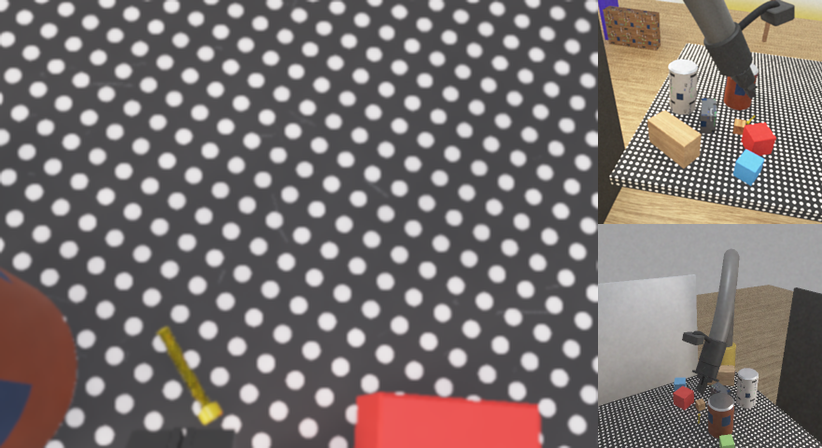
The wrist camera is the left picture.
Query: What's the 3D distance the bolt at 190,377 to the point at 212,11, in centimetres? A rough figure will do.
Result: 16
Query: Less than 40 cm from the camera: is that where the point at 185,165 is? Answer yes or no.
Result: yes
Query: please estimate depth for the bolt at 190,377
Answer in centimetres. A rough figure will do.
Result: 24
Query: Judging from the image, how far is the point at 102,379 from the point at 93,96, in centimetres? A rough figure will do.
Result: 12
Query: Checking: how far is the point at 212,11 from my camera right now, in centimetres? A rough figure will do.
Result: 29
